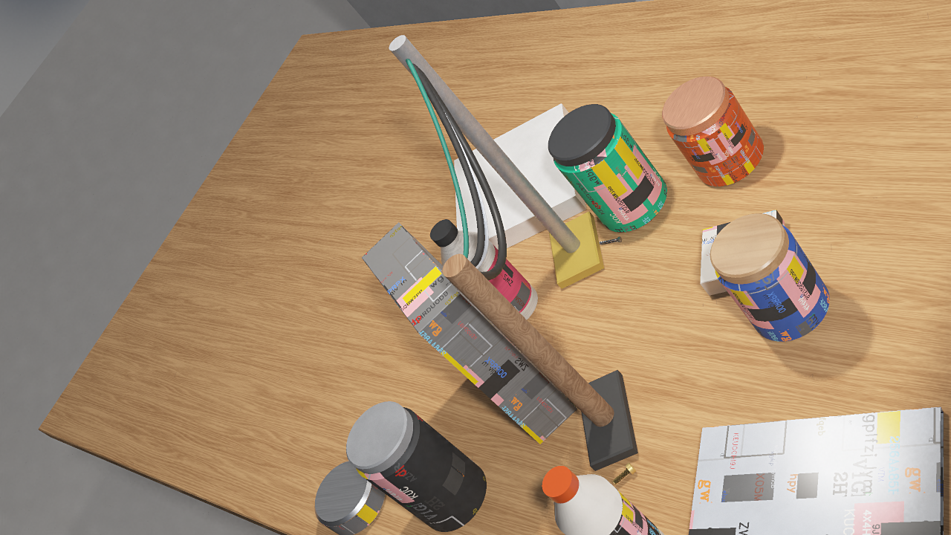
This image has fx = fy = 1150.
Determine the additional camera distance of the can at (347, 501) over the bottle at (593, 506).
Answer: 1.0 feet
Could you check which is nearer to the camera, pixel (367, 215) or the jar at (770, 277)?
Answer: the jar at (770, 277)
Measured from the camera, is pixel (773, 490) farther than pixel (7, 189)? Return a boolean.
Answer: false
How much farther off is pixel (127, 97) than pixel (448, 453)?
Answer: 10.9 feet
